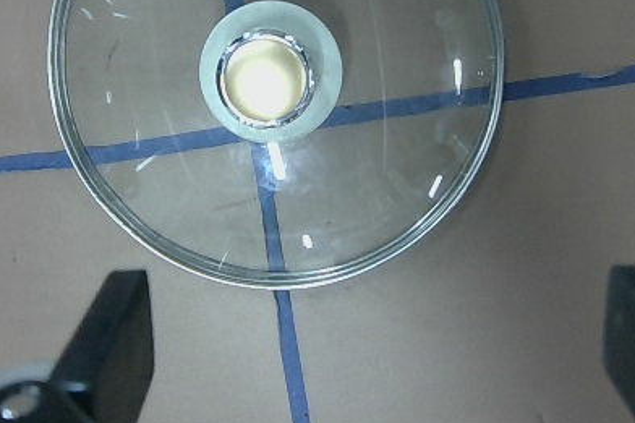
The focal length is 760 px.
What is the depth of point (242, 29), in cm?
35.4
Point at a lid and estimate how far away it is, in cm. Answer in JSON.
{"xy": [279, 41], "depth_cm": 34.1}
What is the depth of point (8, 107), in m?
0.406
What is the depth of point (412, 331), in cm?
42.5
